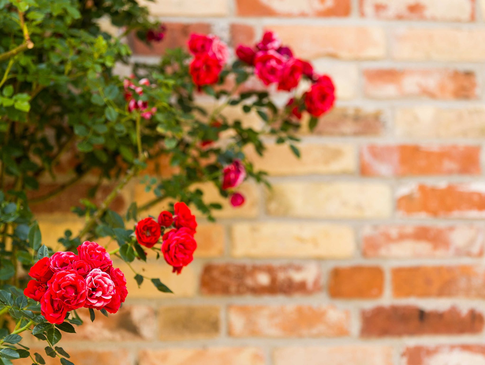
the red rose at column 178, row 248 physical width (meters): 0.05
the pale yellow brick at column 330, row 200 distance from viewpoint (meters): 1.09
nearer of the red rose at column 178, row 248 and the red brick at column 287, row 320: red rose
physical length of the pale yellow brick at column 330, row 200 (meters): 0.22
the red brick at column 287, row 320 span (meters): 0.21
